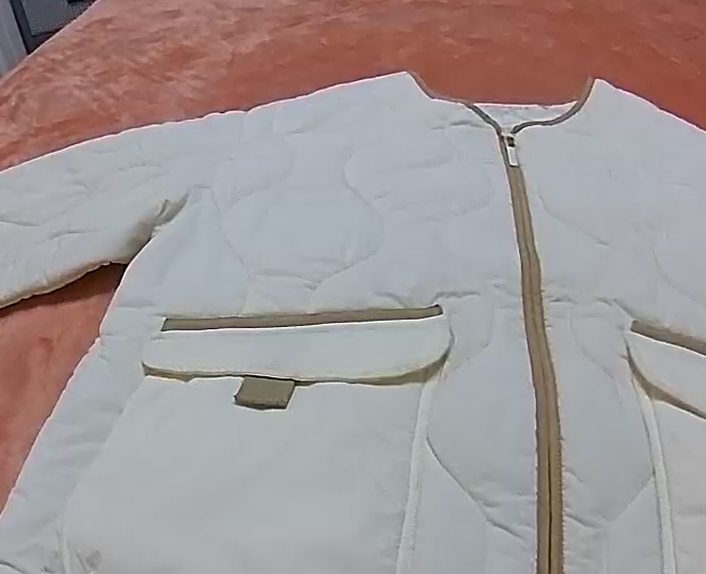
Give the depth of pixel <264, 300> relative to the camera.

37.0 cm.

How much distance separates the camera from pixel <209, 466>?

27.5 cm.

Tell me how far into the scene pixel <383, 312> sits, measured from the camera.

35.8 cm.

Pixel <136, 466> is how far from the camera?

27.8 cm.

Please verify whether the lens is less than 20 cm from pixel <472, 313>.

No.

Seen from the camera, which is farther off, pixel <239, 29> or pixel <454, 244>?

Pixel <239, 29>.

